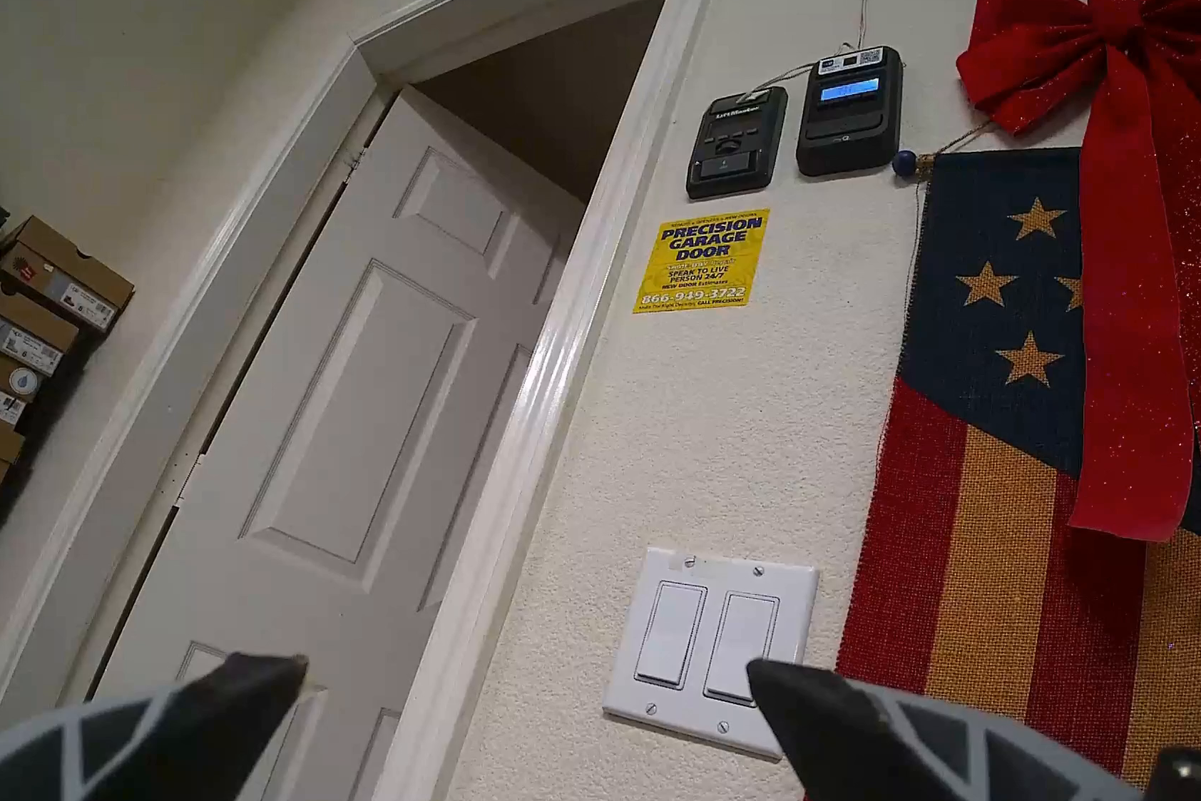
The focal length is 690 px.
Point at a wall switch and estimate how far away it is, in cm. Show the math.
Location: (706, 648)
Edge pixels: (688, 737), (732, 559)
Size in pixels = √((732 - 688)² + (737 - 559)²) = 183 px
Actual size ≈ 11.2 cm
Depth = focal length · actual size / size in pixels = 690 · 11.2 / 183 = 42.2 cm
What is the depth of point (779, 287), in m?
0.518
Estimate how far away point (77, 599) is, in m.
1.014
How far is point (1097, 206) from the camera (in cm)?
37.4
